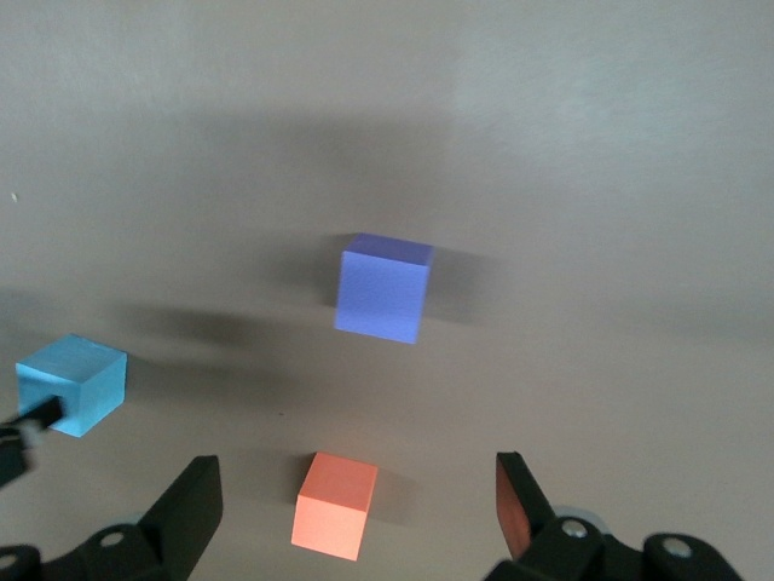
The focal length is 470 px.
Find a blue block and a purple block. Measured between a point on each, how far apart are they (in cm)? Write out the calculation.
Blue block: pixel (73, 384), depth ≈ 39.2 cm
Purple block: pixel (383, 288), depth ≈ 32.5 cm
Gap in the image plane ≈ 27.6 cm
Depth gap = 39.2 − 32.5 = 6.7 cm
Total distance = √(gap in the image plane² + depth gap²) = √(27.6² + 6.7²) = 28.4 cm
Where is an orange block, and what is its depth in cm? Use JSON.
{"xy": [335, 506], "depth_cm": 40.5}
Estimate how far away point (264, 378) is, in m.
0.44
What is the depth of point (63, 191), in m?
0.40
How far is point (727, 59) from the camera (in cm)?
30.0
